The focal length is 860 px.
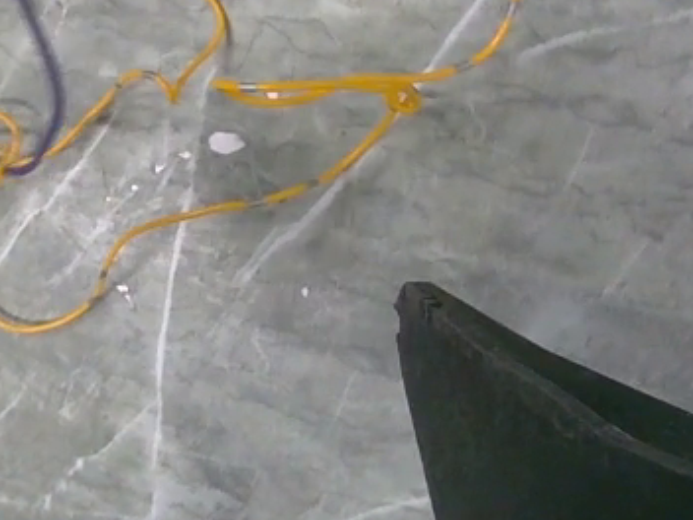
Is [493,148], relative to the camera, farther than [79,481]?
No

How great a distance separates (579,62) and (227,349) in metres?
0.10

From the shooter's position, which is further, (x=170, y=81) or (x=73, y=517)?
(x=73, y=517)

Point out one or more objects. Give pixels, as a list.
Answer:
- yellow wire (252, 97)

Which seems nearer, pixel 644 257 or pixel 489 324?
pixel 489 324

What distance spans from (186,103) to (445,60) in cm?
5.8

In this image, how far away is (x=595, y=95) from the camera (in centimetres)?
17.4

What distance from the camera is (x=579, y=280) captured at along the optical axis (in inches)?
7.17

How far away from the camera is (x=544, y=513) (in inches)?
3.85

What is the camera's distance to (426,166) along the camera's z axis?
18.4 cm

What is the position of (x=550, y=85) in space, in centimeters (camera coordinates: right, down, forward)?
(3.9, -3.4, 17.5)

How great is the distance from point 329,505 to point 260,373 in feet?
0.11

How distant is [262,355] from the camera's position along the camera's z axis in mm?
202

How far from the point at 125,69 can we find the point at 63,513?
0.393 ft

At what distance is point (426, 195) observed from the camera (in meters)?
0.18

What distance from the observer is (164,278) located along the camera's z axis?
0.20 meters

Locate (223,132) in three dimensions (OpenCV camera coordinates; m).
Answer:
(-0.028, -0.029, 0.192)

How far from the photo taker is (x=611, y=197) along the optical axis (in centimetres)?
17.7
